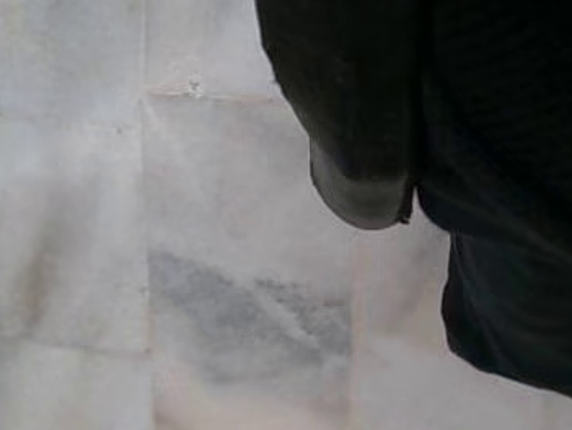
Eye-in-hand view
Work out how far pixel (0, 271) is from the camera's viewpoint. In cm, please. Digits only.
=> 84.4
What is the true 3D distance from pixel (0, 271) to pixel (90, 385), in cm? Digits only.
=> 17.7
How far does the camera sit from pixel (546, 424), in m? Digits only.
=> 0.713
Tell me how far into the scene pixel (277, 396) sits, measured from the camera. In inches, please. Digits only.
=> 31.0
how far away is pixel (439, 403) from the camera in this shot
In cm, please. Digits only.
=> 74.0
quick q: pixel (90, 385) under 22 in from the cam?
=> Nope.
